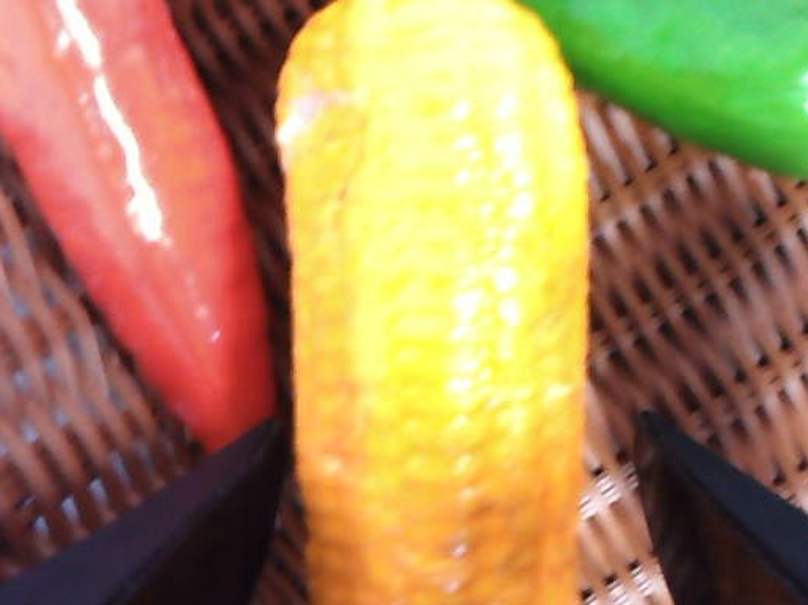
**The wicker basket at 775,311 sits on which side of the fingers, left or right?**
Right.

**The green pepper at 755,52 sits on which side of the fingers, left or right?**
Right.

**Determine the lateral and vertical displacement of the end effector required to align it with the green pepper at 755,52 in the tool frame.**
4.3 centimeters to the right and 6.3 centimeters up.

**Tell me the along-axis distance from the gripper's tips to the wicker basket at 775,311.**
2.5 centimeters.

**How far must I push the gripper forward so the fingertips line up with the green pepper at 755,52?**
0.6 centimeters.

